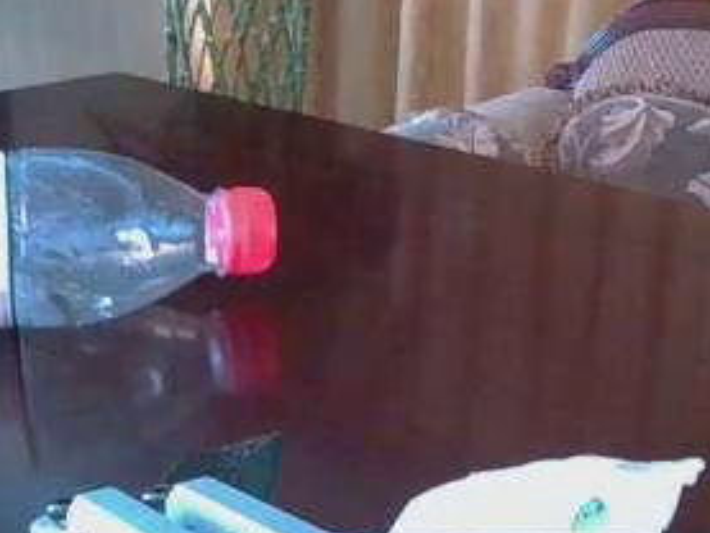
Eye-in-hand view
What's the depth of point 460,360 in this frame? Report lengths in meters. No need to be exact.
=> It's roughly 0.35m from the lens.
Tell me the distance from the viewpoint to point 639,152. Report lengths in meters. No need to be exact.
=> Somewhere near 1.44m.
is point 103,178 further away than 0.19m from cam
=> Yes
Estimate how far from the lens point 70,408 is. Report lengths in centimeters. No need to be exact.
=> Depth: 32cm.
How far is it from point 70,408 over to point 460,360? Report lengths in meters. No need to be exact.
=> 0.13m
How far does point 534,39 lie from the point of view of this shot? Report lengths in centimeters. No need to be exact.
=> Approximately 246cm.
